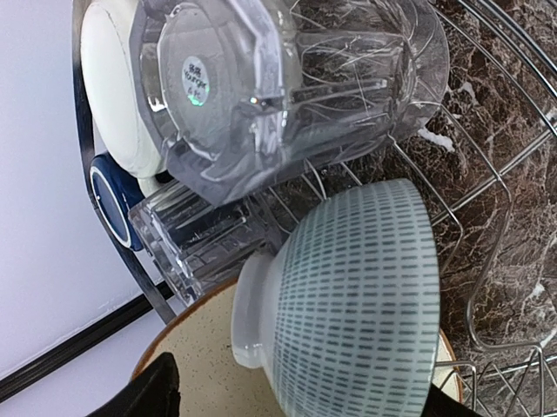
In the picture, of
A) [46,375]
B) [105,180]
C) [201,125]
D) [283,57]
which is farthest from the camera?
[46,375]

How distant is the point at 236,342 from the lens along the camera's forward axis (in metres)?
0.092

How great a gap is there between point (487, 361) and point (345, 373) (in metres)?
0.175

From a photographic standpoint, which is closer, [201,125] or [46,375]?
[201,125]

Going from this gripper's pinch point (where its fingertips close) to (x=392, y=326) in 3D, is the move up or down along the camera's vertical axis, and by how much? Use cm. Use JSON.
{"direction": "up", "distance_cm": 2.6}

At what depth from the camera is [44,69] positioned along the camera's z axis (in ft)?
0.940

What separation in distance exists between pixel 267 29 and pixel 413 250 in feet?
0.201

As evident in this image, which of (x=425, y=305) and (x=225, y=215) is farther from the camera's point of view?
(x=225, y=215)

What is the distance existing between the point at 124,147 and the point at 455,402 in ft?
0.528

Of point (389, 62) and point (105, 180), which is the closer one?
point (389, 62)

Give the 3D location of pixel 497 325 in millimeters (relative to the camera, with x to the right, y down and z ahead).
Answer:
(145, 74, 143)

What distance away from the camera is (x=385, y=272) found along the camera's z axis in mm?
70

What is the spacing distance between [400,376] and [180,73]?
0.311 ft

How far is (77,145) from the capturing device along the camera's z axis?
373mm

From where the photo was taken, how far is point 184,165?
3.43 inches

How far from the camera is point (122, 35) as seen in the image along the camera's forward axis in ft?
0.294

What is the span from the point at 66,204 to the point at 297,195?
38.1 centimetres

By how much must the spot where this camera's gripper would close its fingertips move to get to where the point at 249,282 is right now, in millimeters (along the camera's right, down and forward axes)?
(-10, -29, 7)

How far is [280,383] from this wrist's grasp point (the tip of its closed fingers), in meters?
0.011

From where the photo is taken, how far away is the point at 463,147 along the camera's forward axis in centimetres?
12.6

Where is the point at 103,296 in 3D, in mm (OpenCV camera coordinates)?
(-335, 174, 515)

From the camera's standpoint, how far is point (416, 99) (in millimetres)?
86

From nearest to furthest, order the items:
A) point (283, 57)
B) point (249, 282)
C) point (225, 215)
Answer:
1. point (283, 57)
2. point (249, 282)
3. point (225, 215)

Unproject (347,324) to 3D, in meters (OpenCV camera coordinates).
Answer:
(0.019, 0.029, 0.070)

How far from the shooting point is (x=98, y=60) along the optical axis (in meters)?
0.116

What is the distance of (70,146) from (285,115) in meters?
0.435

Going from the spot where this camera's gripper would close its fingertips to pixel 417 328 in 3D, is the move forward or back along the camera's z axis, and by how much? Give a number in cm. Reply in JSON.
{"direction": "back", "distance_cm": 3.2}
